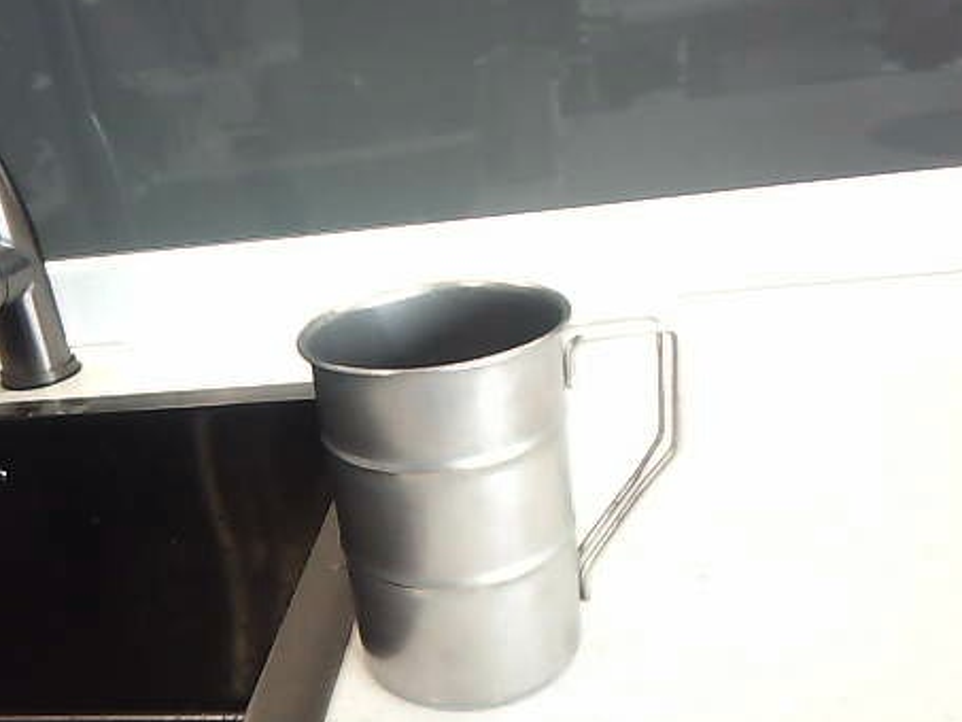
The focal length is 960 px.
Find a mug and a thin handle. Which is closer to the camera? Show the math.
Mug: at (444, 381), depth ≈ 23.0 cm
Thin handle: at (623, 328), depth ≈ 54.3 cm
Compare the depths: 23.0 < 54.3
Answer: mug
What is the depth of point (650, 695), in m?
0.270
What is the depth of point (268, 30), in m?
0.571
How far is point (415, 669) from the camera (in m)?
0.273
